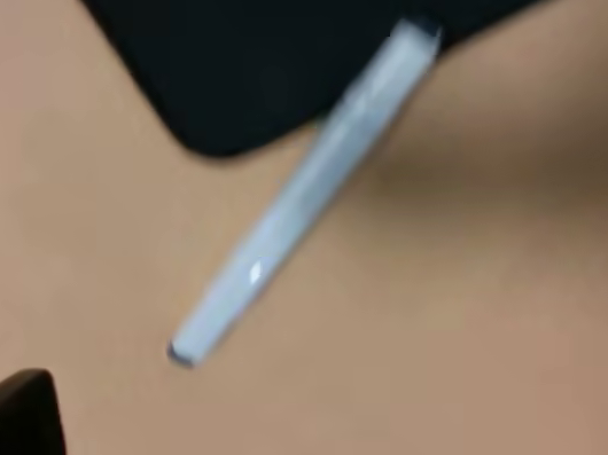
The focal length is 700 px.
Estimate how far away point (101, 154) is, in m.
0.251
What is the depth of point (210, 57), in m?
0.237
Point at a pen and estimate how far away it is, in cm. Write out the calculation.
Position in the image: (290, 209)
Endpoints: (179, 361), (431, 23)
Size in the image = sqrt((431 - 179)**2 + (361 - 23)**2) = 422 px
Actual size ~ 16.1 cm
Depth = focal length * actual size / size in the image = 700 * 16.1 / 422 = 26.7 cm
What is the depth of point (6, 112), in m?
0.245
